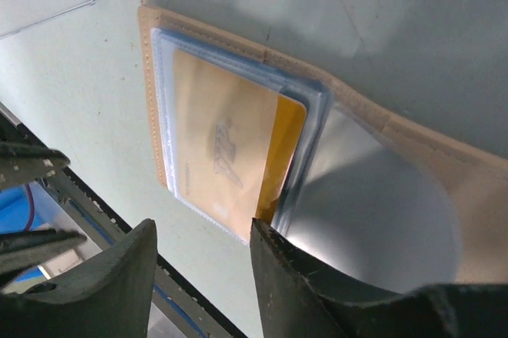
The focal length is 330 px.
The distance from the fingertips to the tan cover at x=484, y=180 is 99 millimetres.
